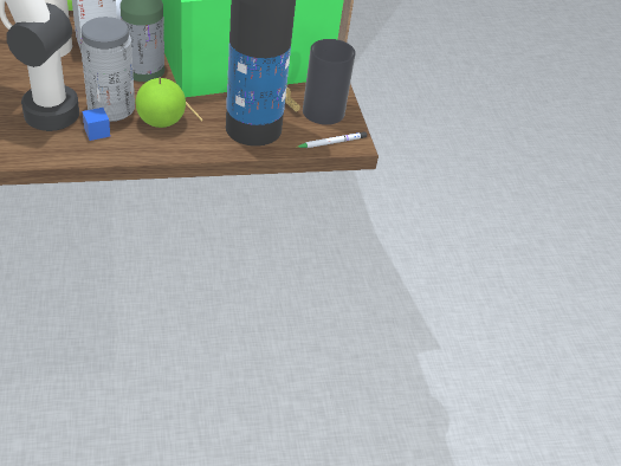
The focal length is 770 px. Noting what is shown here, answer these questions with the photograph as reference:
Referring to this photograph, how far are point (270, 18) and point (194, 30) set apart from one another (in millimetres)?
187

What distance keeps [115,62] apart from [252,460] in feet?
2.917

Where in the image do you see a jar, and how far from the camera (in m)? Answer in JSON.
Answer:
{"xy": [108, 66], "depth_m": 1.091}

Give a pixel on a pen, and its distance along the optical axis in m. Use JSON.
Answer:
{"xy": [332, 140], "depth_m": 1.180}

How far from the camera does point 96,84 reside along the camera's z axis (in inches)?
43.82

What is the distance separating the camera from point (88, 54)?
3.550 feet

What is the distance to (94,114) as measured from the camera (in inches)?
44.25

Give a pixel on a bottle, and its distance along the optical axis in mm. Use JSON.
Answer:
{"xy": [259, 45], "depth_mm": 1039}

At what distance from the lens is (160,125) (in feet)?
3.760

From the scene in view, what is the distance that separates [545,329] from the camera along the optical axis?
6.347 ft

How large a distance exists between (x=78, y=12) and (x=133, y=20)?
0.107 meters

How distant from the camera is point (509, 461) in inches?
65.53

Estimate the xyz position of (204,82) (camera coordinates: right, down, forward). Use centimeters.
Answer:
(-17.1, -24.3, 122.3)

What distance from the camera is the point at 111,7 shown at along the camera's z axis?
1.222 m

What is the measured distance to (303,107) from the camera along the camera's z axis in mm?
1229

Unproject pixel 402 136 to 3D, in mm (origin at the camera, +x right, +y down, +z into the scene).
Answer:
(285, -300, 2423)
